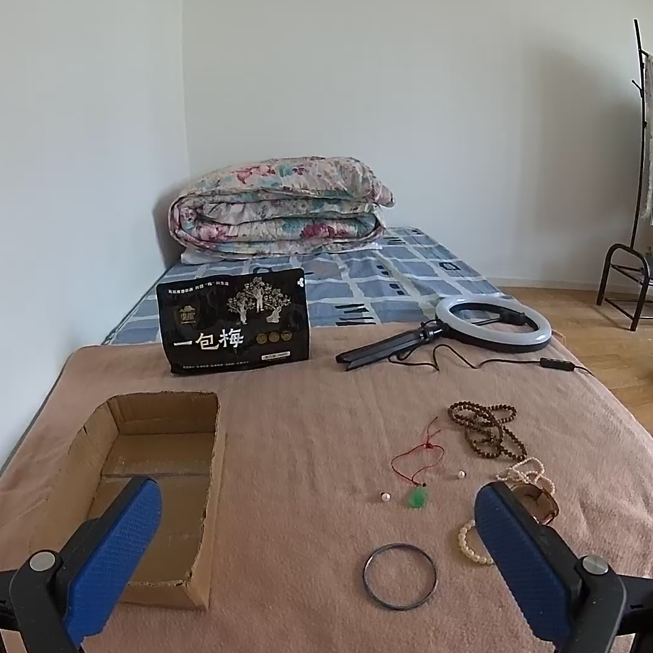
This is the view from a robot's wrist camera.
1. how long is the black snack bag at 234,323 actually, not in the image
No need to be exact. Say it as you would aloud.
nine inches
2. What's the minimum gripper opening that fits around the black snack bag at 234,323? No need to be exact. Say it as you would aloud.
six inches
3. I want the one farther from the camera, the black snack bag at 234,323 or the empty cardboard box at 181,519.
the black snack bag
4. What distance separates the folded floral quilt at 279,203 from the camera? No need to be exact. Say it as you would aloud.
forty-five inches
